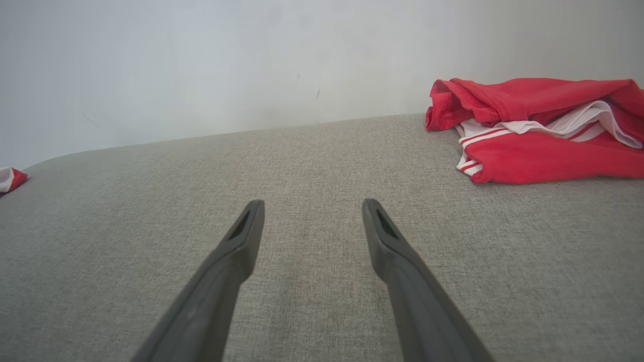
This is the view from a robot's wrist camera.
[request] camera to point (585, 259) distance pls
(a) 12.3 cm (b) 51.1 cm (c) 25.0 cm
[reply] a
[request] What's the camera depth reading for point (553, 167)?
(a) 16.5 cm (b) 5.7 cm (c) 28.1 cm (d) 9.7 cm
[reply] a
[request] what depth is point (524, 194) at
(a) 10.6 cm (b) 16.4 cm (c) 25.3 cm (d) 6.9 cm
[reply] b
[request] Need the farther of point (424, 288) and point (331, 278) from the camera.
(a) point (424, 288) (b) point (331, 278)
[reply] b
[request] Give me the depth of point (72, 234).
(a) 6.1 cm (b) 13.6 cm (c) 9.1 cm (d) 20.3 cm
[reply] d
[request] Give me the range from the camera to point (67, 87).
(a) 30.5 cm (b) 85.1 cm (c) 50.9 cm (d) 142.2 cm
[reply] c
